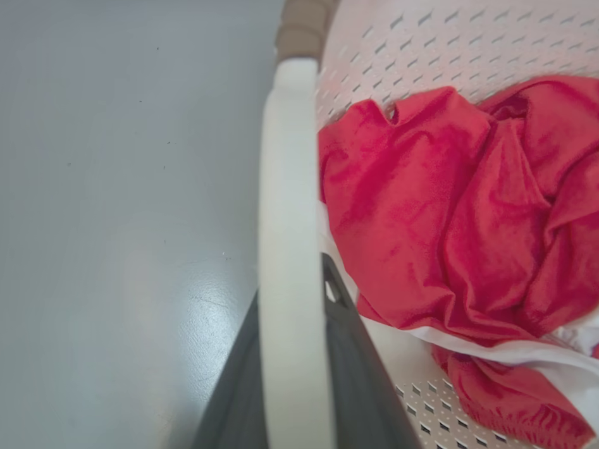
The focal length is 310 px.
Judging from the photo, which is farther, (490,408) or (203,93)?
(203,93)

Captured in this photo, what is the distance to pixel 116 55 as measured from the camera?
31.7 cm

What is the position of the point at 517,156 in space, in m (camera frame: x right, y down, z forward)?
(0.125, -0.039, 0.173)

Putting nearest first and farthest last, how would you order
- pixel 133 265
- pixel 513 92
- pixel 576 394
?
pixel 576 394 → pixel 513 92 → pixel 133 265

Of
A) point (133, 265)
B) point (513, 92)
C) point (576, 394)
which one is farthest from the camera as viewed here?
point (133, 265)

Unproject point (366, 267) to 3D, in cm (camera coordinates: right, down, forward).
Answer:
(4.1, 2.6, 18.7)

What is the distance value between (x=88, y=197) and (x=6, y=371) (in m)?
0.190

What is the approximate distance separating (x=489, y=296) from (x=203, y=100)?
28.5 cm

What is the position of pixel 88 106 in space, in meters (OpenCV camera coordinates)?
(-0.210, -0.118, 0.313)

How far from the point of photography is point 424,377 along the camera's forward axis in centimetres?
19.6

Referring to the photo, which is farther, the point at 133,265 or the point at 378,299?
the point at 133,265

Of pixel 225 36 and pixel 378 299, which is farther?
pixel 225 36

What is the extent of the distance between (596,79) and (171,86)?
32.7 cm

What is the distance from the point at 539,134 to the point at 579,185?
0.036 meters

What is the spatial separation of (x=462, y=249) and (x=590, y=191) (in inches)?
2.80

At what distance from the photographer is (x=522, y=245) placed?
17.3 cm

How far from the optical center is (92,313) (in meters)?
0.281

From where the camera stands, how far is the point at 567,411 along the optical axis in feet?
0.453

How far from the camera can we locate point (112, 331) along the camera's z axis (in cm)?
27.7

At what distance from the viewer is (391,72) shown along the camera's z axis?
17.2 cm

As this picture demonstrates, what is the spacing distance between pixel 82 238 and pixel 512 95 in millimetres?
362

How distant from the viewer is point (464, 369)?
0.567 feet

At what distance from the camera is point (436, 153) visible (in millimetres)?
191
